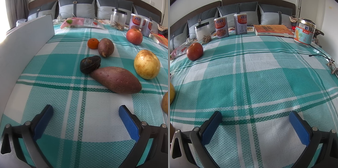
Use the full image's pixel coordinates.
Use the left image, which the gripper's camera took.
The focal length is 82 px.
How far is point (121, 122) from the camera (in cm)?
9.8
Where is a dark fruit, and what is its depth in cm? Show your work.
Pixel: (90, 64)
Opposite edges: (79, 70), (100, 57)
Span in pixels = sqrt((100 - 79)^2 + (70 - 57)^2) = 25 px
Physical span ≈ 4.3 cm
Distance from the camera = focal length * physical span / span in pixels = 82 * 4.3 / 25 = 14.1 cm
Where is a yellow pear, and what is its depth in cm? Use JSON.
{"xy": [147, 64], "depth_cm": 11.5}
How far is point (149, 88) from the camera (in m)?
0.129
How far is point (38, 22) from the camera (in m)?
0.167
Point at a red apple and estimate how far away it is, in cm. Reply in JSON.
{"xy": [134, 36], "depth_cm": 21.8}
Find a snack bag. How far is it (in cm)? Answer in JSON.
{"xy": [78, 22], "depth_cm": 31.3}
